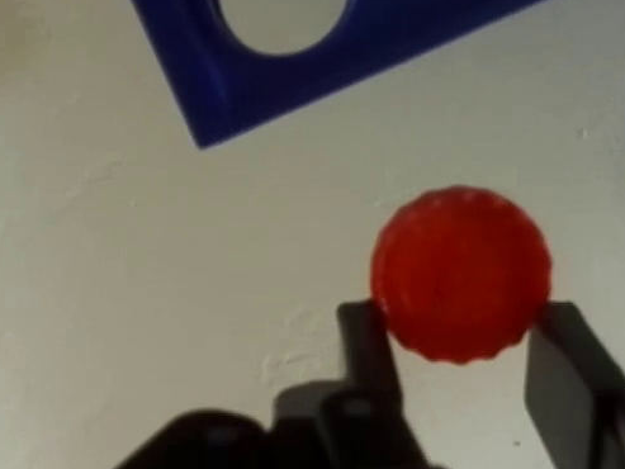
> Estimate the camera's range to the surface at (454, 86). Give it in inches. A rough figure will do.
The camera is 14 in from the surface at (454, 86).
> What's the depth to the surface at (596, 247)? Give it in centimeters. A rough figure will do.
36 cm from the camera.
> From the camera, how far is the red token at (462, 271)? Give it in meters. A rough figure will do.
Close to 0.17 m.
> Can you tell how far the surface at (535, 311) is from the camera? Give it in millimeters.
I'd say 162 mm.
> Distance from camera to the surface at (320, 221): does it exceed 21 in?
No
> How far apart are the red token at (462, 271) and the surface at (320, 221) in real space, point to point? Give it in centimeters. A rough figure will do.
About 19 cm.
